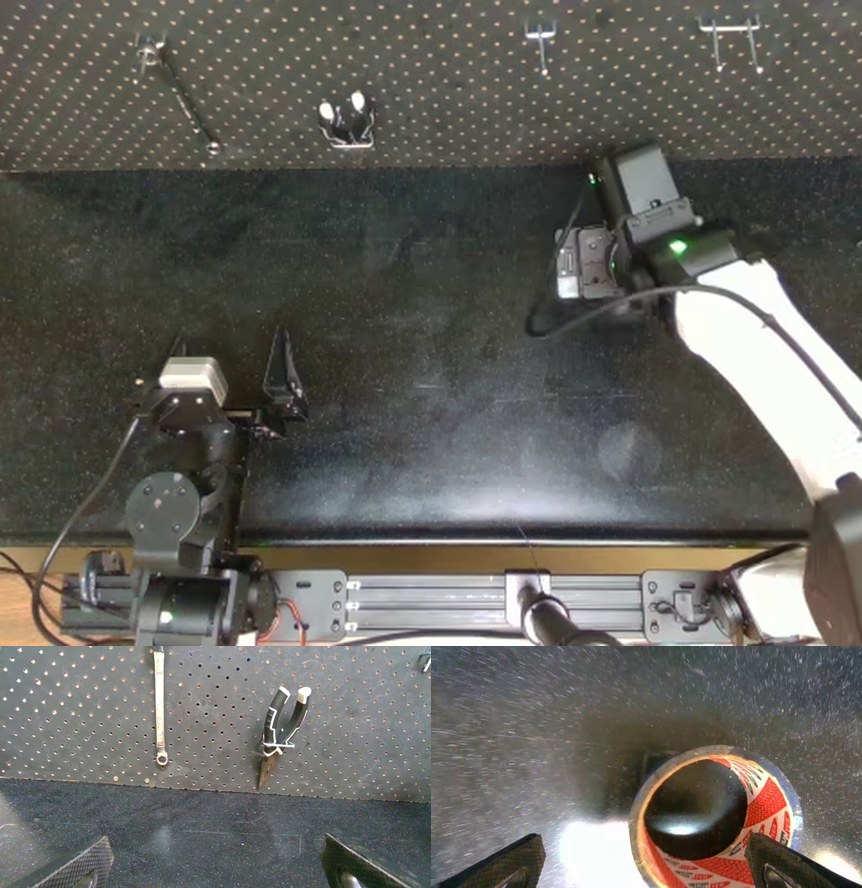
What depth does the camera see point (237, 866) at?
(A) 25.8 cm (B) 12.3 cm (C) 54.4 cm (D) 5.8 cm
(A)

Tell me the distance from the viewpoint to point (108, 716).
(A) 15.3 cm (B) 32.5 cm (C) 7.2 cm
(B)

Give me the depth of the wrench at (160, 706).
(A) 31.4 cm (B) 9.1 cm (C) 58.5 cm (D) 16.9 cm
(A)

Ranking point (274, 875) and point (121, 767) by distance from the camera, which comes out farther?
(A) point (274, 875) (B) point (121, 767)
(B)

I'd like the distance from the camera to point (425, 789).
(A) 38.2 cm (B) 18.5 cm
(A)

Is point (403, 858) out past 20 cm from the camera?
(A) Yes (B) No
(A)

